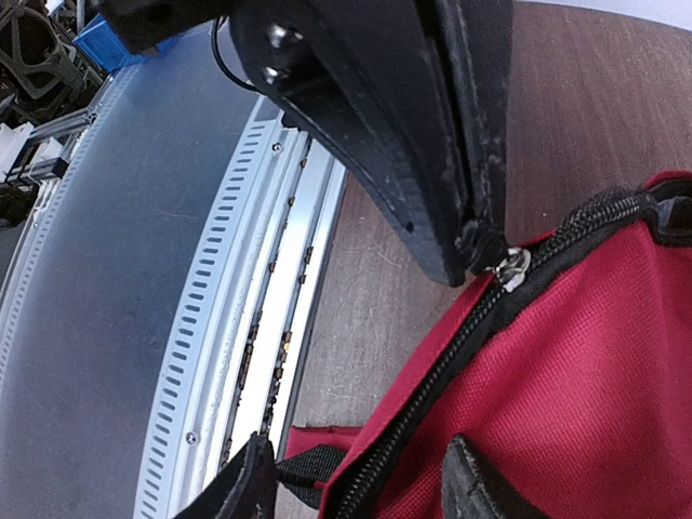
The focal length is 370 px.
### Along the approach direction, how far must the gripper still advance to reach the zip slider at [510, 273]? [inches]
~0.4 in

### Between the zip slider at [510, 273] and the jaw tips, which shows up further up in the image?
the zip slider at [510, 273]

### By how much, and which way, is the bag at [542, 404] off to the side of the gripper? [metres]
right by 0.051 m

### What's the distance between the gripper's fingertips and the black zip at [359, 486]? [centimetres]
~1.3 cm

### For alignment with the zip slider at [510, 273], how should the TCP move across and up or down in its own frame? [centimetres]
right by 3.6 cm, up by 5.1 cm

